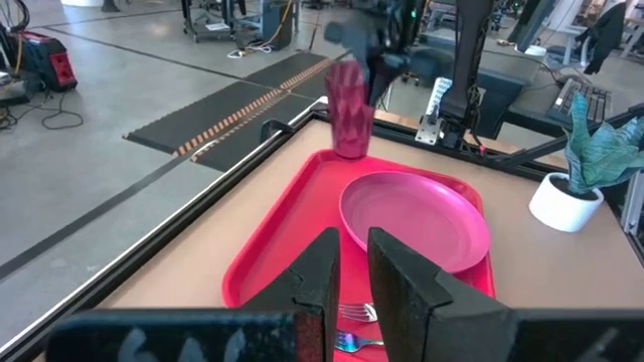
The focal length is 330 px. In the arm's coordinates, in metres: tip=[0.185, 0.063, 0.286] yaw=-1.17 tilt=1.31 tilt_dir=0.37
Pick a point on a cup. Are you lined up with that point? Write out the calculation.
Cup: pixel (347, 106)
Going straight down, the gripper lands: below the picture
Error right in the picture ≈ 0.033 m
Error up in the picture ≈ 0.396 m
Picture right, in the arm's axes = (cos(yaw), sin(yaw)) = (cos(-1.17), sin(-1.17)) = (0.390, -0.921)
Picture up, in the arm's axes = (-sin(yaw), cos(yaw)) = (0.921, 0.390)
Move = error right * picture right + error up * picture up = 0.033 * (0.390, -0.921) + 0.396 * (0.921, 0.390) = (0.378, 0.124) m
Target = tip + move = (0.185, 0.063) + (0.378, 0.124) = (0.563, 0.187) m
Length of the move = sqrt(0.378^2 + 0.124^2) = 0.398 m
Lined up (within 0.02 m)? 0.398 >= 0.02, so no
